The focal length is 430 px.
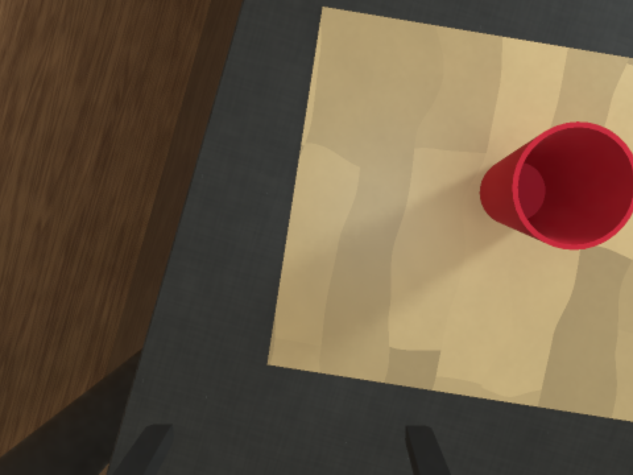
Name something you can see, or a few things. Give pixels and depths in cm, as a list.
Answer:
- cup (565, 186): 28.3 cm

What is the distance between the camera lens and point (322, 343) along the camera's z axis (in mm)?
318

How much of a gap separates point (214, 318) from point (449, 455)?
0.677 ft

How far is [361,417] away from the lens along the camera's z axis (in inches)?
12.70

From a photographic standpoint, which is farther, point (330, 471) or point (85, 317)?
point (85, 317)

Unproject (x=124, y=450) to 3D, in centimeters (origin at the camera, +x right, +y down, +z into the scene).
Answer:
(-14.6, 16.2, 32.7)

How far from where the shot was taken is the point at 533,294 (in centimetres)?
31.3

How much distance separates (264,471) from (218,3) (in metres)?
0.971

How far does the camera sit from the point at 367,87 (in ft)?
1.001

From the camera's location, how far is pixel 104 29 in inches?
24.72

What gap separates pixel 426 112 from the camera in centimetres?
30.5

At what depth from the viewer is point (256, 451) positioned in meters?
0.326

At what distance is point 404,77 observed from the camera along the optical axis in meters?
0.304

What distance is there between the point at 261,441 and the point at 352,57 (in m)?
0.292

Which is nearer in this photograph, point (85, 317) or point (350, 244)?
point (350, 244)

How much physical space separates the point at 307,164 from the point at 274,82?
63 mm

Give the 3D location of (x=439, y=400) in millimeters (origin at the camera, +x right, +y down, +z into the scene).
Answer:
(93, 123, 321)
